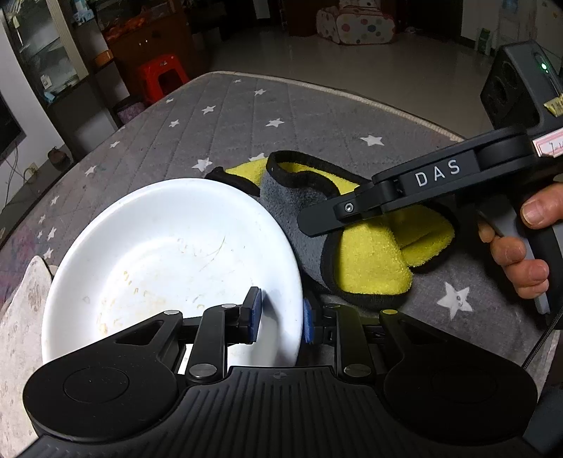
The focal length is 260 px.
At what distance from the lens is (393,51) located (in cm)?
195.0

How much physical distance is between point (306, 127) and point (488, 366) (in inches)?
10.46

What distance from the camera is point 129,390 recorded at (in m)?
0.05

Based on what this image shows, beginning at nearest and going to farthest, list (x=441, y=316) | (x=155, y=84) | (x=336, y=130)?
(x=441, y=316) → (x=336, y=130) → (x=155, y=84)

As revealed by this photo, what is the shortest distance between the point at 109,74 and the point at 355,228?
6.541 feet

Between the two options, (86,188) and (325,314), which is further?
(86,188)

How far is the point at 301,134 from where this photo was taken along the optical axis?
0.26 m

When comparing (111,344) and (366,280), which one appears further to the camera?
(366,280)

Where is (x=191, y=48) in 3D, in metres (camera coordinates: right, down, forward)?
(-0.688, -1.426, 1.585)

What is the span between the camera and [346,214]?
13.4cm

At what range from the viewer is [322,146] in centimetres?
24.3

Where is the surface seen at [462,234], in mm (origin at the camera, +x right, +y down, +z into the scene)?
(137, 1, 164)

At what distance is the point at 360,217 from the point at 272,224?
0.05 metres

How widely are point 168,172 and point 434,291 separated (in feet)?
0.88

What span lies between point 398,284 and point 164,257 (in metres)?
0.16

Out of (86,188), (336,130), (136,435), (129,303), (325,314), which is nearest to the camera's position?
(136,435)

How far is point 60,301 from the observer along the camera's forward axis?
14.7 centimetres

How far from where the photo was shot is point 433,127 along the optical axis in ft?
0.79

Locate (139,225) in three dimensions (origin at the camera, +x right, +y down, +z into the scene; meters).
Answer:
(-0.114, -0.006, 0.192)

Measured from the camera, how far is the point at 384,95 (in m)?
1.43

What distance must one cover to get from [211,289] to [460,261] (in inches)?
6.81

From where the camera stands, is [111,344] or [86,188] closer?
[111,344]

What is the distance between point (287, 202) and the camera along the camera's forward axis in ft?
0.52
